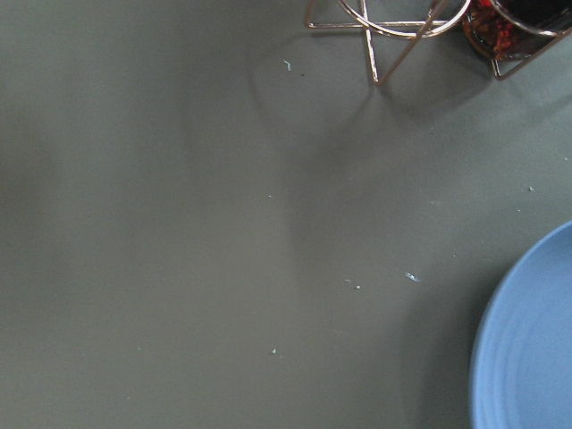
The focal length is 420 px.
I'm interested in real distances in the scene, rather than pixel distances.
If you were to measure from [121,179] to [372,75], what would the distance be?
0.571ft

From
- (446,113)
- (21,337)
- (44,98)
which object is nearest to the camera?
(21,337)

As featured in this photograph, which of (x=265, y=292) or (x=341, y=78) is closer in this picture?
(x=265, y=292)

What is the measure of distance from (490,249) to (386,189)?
0.079 m

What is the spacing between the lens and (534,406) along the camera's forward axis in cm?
25.6

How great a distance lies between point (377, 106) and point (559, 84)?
0.455 feet

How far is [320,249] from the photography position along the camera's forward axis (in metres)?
0.256

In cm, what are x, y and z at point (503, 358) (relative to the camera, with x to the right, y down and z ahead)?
(13.4, 8.7, 25.5)

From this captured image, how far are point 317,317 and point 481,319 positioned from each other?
104 millimetres

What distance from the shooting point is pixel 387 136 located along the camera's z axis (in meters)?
0.273

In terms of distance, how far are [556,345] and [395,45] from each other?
223 mm

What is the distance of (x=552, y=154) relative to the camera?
287mm

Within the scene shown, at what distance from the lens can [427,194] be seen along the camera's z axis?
271mm

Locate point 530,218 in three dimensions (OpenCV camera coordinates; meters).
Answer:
(0.163, 0.001, 0.278)

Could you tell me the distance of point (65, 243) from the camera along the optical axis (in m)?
0.237

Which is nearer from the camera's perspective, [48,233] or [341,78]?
[48,233]

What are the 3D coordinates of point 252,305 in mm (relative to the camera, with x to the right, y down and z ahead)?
(-20, 52, 245)

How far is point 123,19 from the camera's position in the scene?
0.262 meters

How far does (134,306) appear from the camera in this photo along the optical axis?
236 mm

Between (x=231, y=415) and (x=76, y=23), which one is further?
(x=76, y=23)

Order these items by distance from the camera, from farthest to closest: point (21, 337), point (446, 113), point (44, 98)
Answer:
point (446, 113) > point (44, 98) > point (21, 337)

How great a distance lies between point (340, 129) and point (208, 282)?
127mm

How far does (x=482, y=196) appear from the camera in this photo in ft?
0.904
